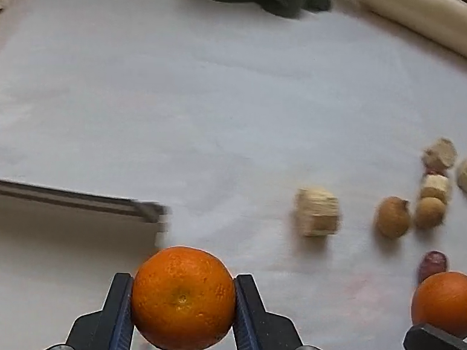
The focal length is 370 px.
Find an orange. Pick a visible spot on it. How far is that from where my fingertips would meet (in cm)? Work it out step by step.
Where the fingertips would meet: pixel (181, 295), depth ≈ 13.1 cm
Orange: pixel (184, 298), depth ≈ 10.7 cm
Ahead = object depth − fingertip depth = 10.7 − 13.1 = -2.4 cm
Right of the fingertips ≈ 0.1 cm
Down from the fingertips ≈ -0.6 cm
Total distance = √(ahead² + right² + down²) = √((-2.4)² + 0.1² + (-0.6)²) = 2.5 cm
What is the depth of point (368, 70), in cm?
32.1
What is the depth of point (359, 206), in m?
0.25
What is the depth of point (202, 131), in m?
0.27
